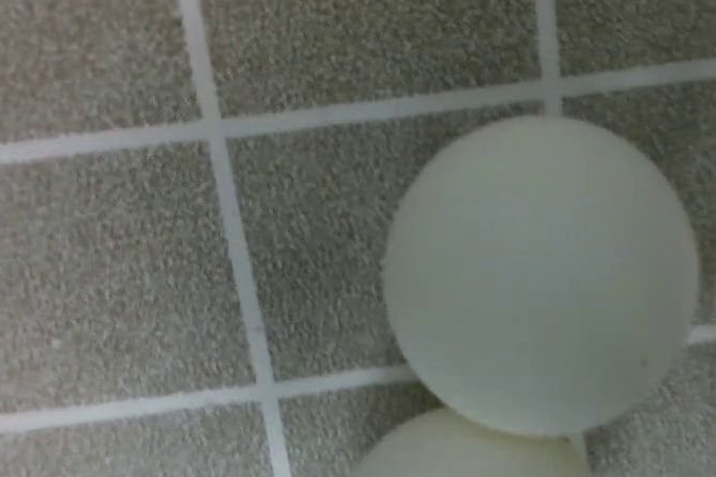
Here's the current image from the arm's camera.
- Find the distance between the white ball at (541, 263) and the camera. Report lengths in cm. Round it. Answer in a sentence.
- In camera coordinates, the white ball at (541, 263) has a depth of 11 cm.
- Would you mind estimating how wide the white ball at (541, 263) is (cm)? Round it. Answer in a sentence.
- To grasp the white ball at (541, 263), the gripper must open about 4 cm.
